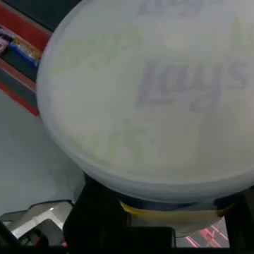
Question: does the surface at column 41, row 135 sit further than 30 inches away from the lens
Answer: Yes.

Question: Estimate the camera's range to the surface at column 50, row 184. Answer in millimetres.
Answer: About 1200 millimetres from the camera.

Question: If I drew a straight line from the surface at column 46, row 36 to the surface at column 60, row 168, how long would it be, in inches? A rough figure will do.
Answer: My estimate is 37 inches.

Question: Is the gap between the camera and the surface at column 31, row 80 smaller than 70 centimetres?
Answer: No.

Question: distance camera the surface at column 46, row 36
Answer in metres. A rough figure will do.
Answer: Depth: 0.37 metres.

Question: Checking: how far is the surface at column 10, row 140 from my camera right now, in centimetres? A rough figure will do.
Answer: Depth: 133 centimetres.

